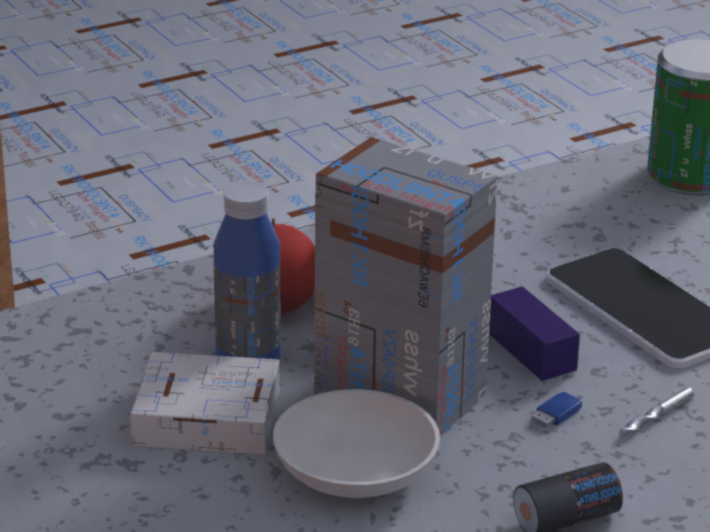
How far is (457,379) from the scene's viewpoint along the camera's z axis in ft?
4.490

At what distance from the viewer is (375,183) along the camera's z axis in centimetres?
131.6

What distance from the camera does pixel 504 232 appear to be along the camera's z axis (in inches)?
63.72

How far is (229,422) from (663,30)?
3031 mm

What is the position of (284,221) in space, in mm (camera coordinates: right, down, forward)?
(-120, -76, 3494)

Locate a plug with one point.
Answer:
[556, 410]

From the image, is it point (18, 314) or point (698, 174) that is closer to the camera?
point (18, 314)

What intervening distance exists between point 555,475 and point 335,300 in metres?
0.195

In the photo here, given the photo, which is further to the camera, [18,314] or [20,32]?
[20,32]

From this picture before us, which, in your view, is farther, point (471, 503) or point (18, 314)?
point (18, 314)

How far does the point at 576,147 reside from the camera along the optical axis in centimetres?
375.2

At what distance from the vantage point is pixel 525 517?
1.273 metres

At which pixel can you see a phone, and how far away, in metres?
[638, 305], 1.508 metres

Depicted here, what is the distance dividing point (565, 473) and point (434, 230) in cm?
17.4

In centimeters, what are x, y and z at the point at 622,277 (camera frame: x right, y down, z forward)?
(20.2, 0.8, 154.4)

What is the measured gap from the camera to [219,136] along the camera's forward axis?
3.773 metres

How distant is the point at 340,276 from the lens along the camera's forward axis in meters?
1.354

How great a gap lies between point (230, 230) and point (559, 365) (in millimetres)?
251

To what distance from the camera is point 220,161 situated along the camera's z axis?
368.3 centimetres
